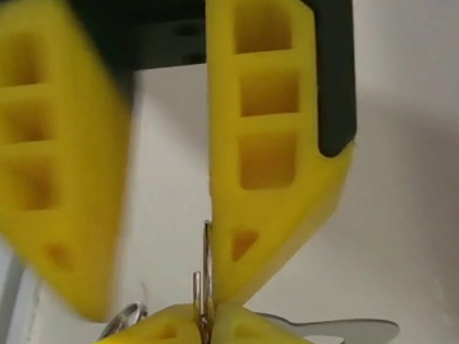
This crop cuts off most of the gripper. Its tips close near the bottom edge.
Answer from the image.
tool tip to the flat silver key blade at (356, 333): 23.2 cm.
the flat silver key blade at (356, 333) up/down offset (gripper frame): Down 15.5 cm.
